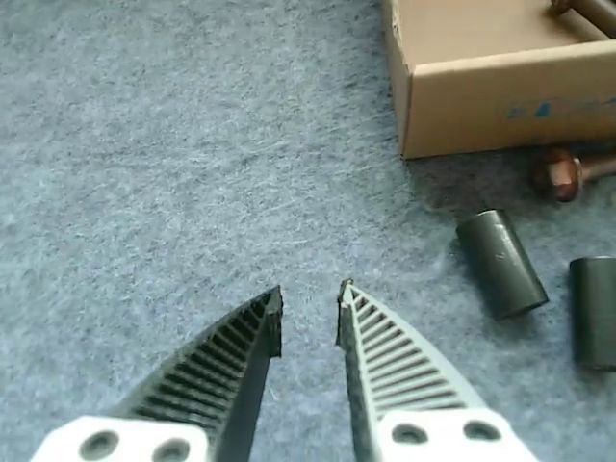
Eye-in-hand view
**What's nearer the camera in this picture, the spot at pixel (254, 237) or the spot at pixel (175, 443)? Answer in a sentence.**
In this photo, of the spot at pixel (254, 237) and the spot at pixel (175, 443), the one closer to the camera is the spot at pixel (175, 443).

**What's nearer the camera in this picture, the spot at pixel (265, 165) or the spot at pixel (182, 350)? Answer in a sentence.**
In this photo, of the spot at pixel (265, 165) and the spot at pixel (182, 350), the one closer to the camera is the spot at pixel (182, 350).

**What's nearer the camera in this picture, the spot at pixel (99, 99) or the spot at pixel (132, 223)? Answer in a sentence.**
In this photo, of the spot at pixel (99, 99) and the spot at pixel (132, 223), the one closer to the camera is the spot at pixel (132, 223).

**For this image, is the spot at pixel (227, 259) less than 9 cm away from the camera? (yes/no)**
no

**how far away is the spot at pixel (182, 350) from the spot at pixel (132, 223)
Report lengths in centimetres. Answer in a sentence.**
The distance separating the spot at pixel (132, 223) and the spot at pixel (182, 350) is roughly 10.9 cm.

